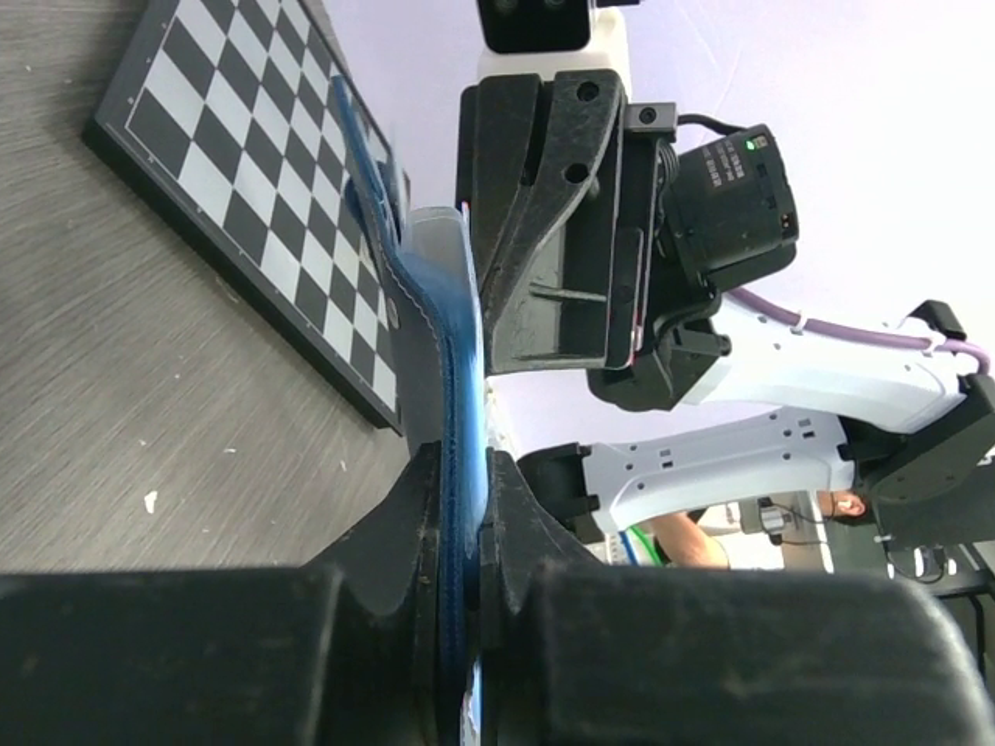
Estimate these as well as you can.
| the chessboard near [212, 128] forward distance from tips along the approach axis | 28 cm |
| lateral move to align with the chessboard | 15 cm left |
